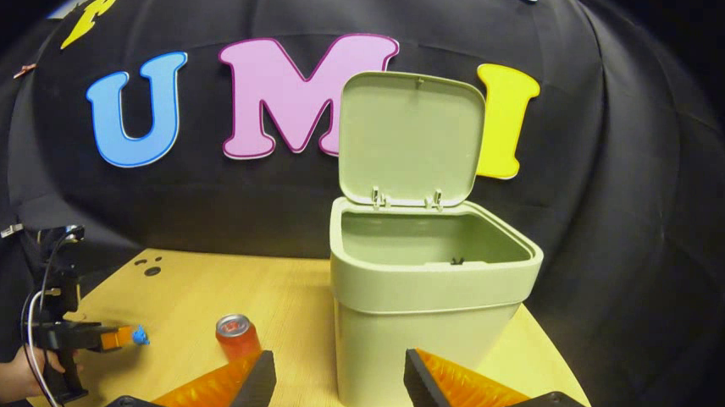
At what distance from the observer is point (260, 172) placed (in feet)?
1.83

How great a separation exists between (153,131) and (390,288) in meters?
0.62

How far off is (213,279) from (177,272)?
0.415ft

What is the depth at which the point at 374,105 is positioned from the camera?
31.6 cm

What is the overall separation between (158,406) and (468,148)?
40.0 centimetres

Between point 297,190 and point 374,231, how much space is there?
0.887 feet

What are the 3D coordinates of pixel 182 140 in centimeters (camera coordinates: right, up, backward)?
(-39.3, 17.9, -49.8)

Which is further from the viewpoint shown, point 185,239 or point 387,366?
point 185,239

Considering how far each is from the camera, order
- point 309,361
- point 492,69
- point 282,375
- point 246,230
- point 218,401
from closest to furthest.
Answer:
point 218,401 < point 282,375 < point 309,361 < point 492,69 < point 246,230

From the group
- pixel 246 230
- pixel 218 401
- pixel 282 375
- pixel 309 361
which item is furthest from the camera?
pixel 246 230

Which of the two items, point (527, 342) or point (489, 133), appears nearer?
point (527, 342)

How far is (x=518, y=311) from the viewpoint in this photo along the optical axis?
0.49m

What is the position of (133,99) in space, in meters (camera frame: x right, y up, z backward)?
(-0.509, 0.307, -0.414)

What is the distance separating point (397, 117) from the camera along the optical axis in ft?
1.06

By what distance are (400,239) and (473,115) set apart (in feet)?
0.75

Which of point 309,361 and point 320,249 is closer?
point 309,361

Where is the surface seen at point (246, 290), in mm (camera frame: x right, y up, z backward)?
(-270, -225, -558)

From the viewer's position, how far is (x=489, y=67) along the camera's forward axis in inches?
18.02

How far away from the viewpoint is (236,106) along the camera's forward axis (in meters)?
0.48

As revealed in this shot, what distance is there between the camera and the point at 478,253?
0.33 m

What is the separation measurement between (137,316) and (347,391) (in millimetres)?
509

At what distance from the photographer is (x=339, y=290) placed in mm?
203

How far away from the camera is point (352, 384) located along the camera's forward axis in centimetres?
23.9
